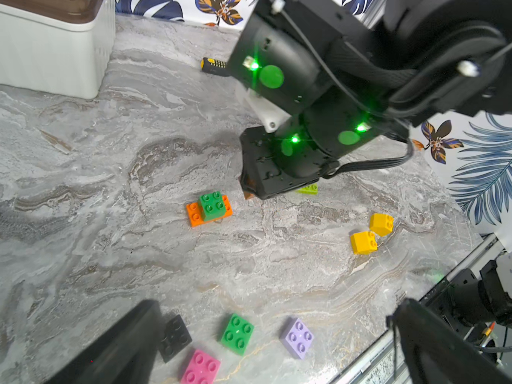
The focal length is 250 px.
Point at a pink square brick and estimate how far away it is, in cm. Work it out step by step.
Pixel: (201, 372)
Edge pixels: (188, 367), (214, 379)
Size in the image = √((214 − 188)² + (379 − 367)²) = 29 px
True size ≈ 3.2 cm
Depth = focal length × true size / size in the image = 250 × 3.2 / 29 = 27.6 cm
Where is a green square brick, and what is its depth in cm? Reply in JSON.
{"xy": [236, 336], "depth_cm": 30.6}
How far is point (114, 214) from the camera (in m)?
0.333
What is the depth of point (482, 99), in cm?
15.0
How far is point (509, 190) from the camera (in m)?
0.644
